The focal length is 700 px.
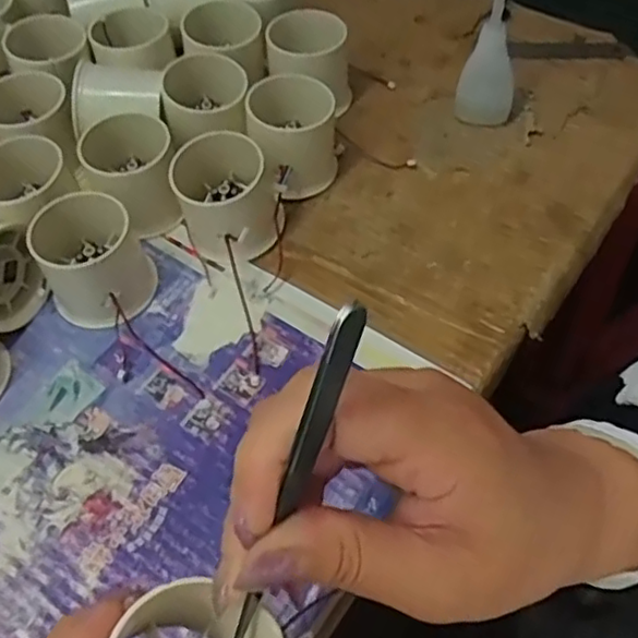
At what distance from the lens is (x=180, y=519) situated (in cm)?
31.4

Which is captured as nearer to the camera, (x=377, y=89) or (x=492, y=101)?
(x=492, y=101)

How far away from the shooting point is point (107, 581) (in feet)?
0.98

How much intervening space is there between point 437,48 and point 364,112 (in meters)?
0.08

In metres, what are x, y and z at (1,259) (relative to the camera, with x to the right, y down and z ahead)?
(-0.163, -0.031, 0.358)

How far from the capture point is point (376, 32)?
1.667 ft

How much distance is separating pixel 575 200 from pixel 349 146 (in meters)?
0.14

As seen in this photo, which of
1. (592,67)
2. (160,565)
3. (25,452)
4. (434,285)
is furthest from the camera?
(592,67)

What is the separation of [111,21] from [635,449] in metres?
0.40

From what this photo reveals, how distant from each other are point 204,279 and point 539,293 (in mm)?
183

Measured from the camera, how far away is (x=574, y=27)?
0.50 meters

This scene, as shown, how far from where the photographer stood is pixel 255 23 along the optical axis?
0.45 meters

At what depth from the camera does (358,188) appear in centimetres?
42.3

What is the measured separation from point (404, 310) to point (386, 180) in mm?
98

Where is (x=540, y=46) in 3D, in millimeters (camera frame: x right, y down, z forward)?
(156, -193, 490)

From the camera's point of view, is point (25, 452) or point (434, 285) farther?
point (434, 285)

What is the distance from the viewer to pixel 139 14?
45.4 cm

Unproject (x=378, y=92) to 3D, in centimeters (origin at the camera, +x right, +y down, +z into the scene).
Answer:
(4.1, -15.5, 47.4)

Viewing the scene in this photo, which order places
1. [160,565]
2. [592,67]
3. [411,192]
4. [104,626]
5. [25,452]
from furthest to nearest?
[592,67], [411,192], [25,452], [160,565], [104,626]

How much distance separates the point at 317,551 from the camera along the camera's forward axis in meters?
0.17

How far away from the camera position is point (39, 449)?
337mm

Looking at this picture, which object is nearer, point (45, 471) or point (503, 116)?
point (45, 471)

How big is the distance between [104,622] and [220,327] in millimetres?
196
